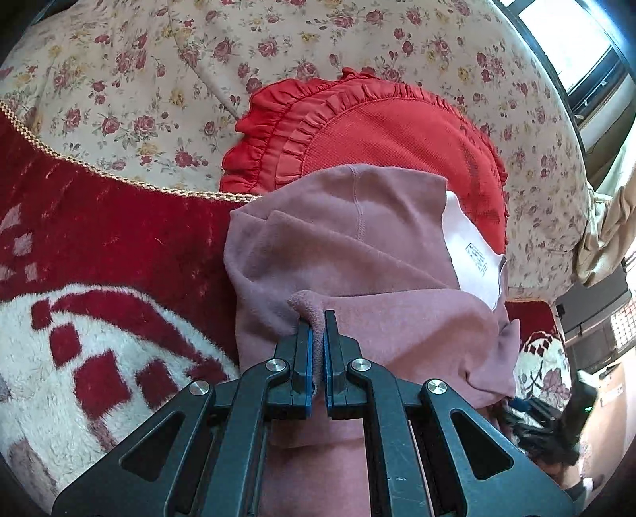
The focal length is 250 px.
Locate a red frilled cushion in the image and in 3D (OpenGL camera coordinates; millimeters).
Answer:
(398,131), at (74, 114, -188)

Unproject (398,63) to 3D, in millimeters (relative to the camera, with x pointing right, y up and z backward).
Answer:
(112, 263, -234)

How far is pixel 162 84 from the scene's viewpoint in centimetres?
19.8

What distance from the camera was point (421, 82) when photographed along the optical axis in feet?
0.826

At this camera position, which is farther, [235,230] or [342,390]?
[235,230]

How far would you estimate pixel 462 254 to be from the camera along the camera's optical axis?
204mm

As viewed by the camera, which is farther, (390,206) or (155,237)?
(390,206)

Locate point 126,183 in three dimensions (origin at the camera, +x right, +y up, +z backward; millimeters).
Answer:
(-151, 62, -146)

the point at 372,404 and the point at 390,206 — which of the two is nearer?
the point at 372,404

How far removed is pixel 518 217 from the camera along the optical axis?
1.319 ft

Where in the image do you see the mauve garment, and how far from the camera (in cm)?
(358, 255), 15.2 cm

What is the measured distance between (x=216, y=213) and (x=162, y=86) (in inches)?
8.67

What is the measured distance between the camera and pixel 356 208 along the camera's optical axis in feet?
0.539

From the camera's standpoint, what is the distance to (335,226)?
15.7 cm

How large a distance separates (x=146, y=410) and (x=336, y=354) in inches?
3.86

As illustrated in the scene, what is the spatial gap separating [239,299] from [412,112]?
8.63 inches

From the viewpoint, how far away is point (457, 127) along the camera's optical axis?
20.9 centimetres

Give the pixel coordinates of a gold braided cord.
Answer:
(119, 175)

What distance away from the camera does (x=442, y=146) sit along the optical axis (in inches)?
7.66

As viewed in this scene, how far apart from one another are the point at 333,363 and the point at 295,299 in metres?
0.044
